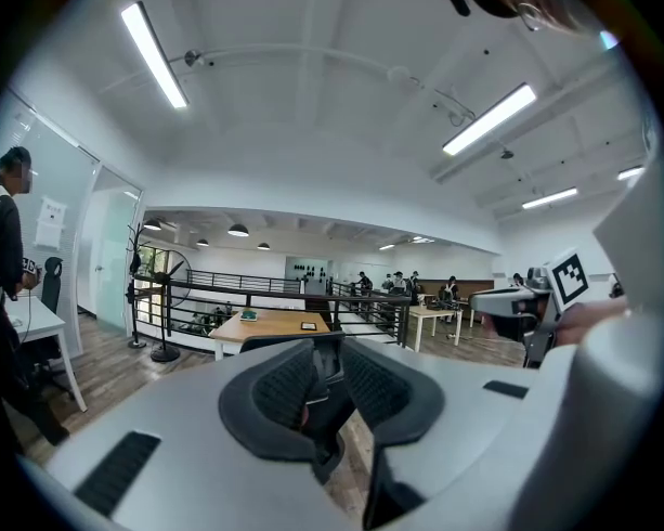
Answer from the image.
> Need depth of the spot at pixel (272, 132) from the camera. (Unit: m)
2.24
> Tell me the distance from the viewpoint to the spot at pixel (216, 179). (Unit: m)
2.02
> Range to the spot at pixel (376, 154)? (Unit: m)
2.68
